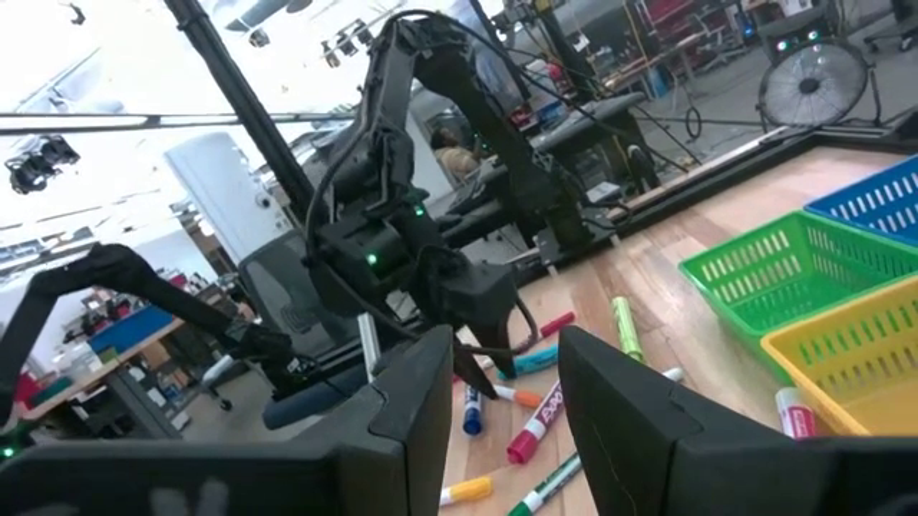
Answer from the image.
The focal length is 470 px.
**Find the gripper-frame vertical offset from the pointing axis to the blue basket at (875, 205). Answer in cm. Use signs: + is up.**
-3.8

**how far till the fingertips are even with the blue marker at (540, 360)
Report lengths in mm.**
334

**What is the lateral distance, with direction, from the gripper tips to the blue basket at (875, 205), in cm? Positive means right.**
34.1

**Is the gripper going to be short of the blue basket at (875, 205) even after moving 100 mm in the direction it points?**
yes

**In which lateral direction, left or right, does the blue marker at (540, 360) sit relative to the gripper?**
right

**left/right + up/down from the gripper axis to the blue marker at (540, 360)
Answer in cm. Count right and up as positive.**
[7.3, -21.8]

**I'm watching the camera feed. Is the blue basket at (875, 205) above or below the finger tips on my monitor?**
above

